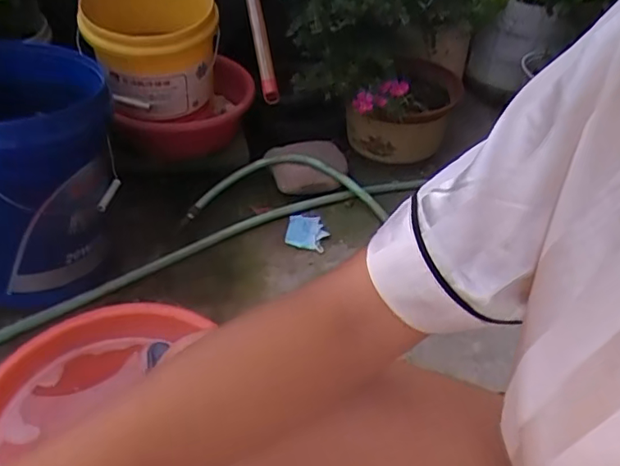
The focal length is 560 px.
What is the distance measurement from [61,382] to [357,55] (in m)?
0.787

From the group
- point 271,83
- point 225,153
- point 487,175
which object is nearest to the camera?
point 487,175

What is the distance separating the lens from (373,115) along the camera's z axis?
1.103m

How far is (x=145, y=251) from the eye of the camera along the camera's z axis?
3.589 feet

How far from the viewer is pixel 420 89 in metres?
1.246

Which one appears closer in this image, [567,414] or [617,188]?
[617,188]

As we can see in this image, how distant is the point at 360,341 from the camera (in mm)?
296

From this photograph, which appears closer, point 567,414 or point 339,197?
point 567,414

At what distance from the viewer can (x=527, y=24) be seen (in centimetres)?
138.8

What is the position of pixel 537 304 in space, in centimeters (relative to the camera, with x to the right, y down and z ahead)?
(10.9, 3.4, 26.6)

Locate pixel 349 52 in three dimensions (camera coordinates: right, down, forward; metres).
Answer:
(0.077, -0.350, 1.081)

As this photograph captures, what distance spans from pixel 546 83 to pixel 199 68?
36.28 inches

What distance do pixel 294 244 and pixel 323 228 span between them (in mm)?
76

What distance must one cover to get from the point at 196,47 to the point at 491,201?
35.39 inches

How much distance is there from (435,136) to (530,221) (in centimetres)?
102.9

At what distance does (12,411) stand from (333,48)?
2.661 ft

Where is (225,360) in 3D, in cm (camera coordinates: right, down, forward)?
(-3.9, 5.9, 25.8)

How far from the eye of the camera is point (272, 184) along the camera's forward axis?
4.126ft

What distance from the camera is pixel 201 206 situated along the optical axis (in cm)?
118.1

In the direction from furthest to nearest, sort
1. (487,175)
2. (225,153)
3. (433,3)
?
(225,153) > (433,3) > (487,175)

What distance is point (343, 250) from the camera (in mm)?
1120

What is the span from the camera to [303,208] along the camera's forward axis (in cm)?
119.7

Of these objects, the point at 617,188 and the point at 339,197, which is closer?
the point at 617,188
